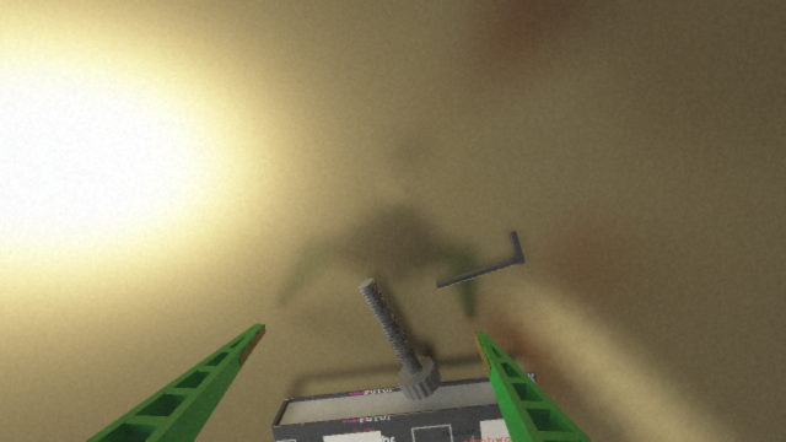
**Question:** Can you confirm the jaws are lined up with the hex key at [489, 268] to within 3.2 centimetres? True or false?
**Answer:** False.

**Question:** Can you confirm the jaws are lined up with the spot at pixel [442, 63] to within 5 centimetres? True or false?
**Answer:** False.

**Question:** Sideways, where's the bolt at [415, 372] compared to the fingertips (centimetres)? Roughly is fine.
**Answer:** Right: 2 centimetres.

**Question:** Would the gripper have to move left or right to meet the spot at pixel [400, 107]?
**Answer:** Right.

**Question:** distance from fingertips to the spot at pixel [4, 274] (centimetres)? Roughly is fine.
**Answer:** 18 centimetres.

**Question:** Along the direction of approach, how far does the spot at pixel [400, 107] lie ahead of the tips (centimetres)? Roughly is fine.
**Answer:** 1 centimetre.

